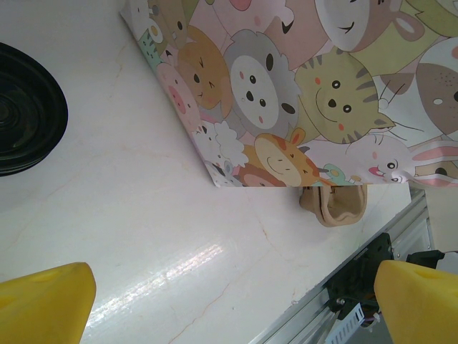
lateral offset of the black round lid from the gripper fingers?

0.150 m left.

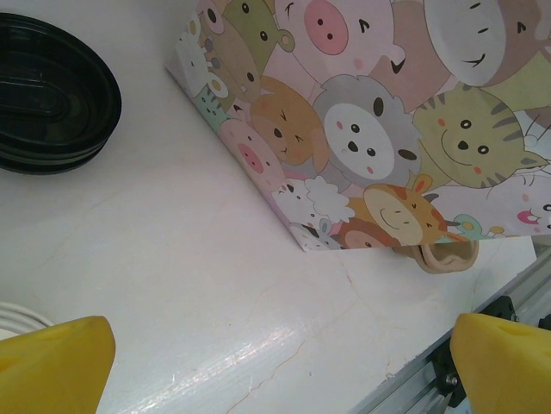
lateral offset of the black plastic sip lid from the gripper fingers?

0.142 m left.

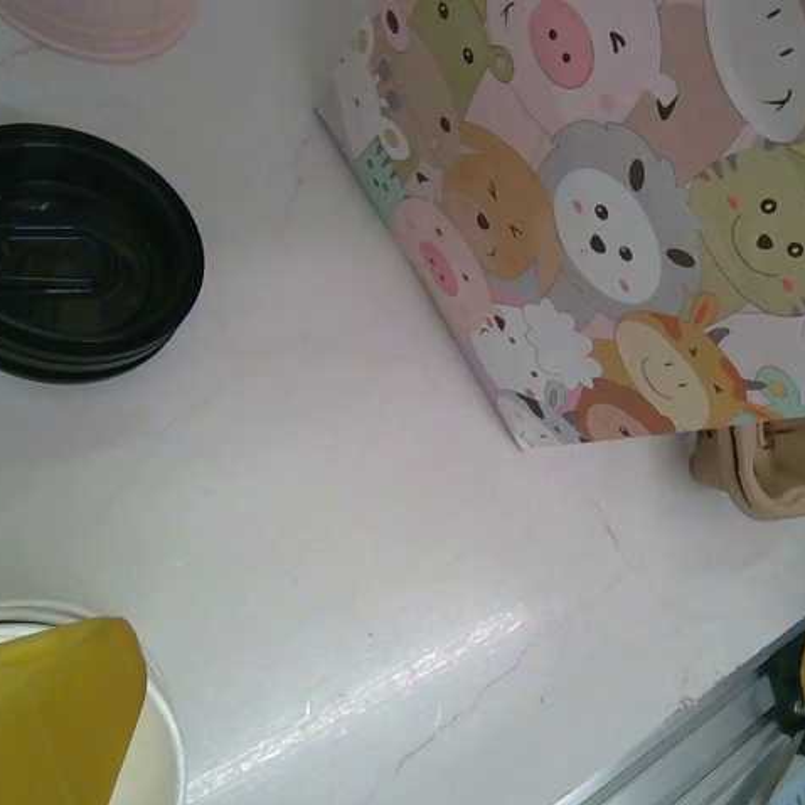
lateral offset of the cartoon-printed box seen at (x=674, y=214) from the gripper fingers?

0.061 m right.

